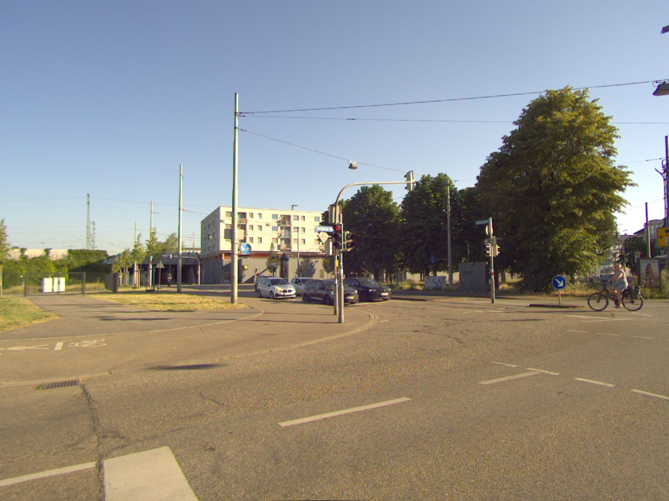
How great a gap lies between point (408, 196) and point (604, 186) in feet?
74.0

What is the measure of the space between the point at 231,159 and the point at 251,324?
1144 centimetres

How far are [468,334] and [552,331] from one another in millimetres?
1931

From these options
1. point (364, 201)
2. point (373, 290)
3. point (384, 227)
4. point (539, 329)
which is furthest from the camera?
point (364, 201)

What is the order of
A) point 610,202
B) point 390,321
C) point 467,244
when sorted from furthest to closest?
point 467,244 → point 610,202 → point 390,321

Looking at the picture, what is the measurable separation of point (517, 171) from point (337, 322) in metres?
28.9

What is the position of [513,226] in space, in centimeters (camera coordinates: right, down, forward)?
(1556, -203, 3633)

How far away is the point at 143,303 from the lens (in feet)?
64.0

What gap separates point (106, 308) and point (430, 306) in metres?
13.6

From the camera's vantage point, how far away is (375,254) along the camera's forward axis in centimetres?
6024

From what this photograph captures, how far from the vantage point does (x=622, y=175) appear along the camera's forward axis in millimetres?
30111

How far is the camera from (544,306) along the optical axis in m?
16.3

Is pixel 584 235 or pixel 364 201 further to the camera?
pixel 364 201

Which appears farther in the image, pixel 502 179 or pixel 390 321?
pixel 502 179

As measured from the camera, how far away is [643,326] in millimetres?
10398

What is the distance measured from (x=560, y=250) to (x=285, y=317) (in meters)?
26.7

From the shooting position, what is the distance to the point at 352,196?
57.4m

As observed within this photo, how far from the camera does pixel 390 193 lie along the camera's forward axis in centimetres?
5659

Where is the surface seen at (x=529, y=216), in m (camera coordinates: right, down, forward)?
(15.49, -2.63, 33.19)

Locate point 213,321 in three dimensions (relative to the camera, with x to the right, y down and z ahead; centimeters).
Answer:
(-378, 214, 1275)

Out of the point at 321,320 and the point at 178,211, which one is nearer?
the point at 321,320

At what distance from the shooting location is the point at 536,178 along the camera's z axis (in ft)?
111

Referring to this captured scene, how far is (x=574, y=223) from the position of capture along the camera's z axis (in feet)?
107
